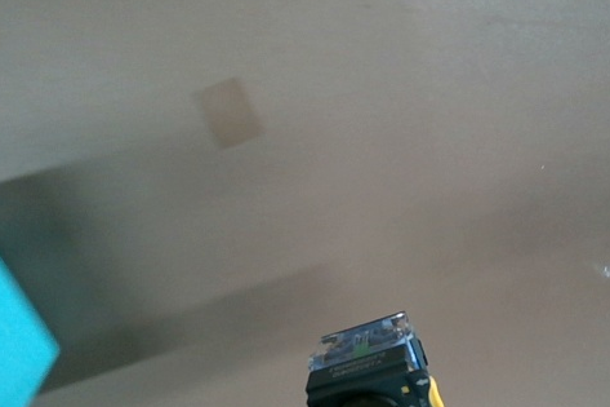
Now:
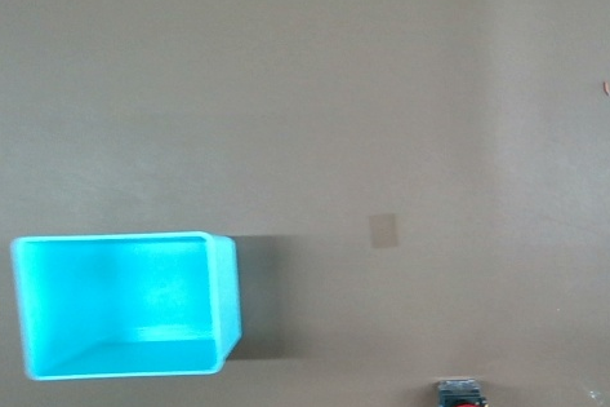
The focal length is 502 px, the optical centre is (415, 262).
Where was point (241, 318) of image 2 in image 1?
[46, 325]
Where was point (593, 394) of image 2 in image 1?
[608, 271]
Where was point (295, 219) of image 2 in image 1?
[59, 133]
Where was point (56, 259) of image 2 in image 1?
out of view
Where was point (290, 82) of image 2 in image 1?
out of view
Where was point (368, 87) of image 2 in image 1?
out of view
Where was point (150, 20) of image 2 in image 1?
out of view
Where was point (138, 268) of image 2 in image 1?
out of view
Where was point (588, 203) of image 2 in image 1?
out of view
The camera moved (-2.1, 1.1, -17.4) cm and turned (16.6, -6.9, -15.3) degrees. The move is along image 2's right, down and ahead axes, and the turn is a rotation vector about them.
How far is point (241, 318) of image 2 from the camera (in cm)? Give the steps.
Match in image 1: (46, 325)
Lens distortion: small
Corrected for the turn = (46, 325) rotated by (-16.6, 6.9, 15.3) degrees = (94, 376)
Disparity in x = 94 - 241 = -147 px
Pixels from centre = 94 - 415 = -321 px
Depth = (focal length * move right - pixels from centre * move ahead) / disparity = (502 * (-2.1) - (-321) * (-17.4)) / (-147) = (-1054.2 - 5585.4) / (-147) = -6639.6 / (-147) = 45.2 cm
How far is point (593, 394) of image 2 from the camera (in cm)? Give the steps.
Match in image 1: (608, 271)
Lens distortion: small
Corrected for the turn = (608, 271) rotated by (-16.6, 6.9, 15.3) degrees = (665, 492)
Disparity in y = 492 - 394 = 98 px
Pixels from centre = 492 - 262 = 230 px
Depth = (focal length * move down - pixels from centre * move ahead) / disparity = (502 * 1.1 - 230 * (-17.4)) / 98 = (552.2 - (-4002)) / 98 = 4554.2 / 98 = 46.5 cm
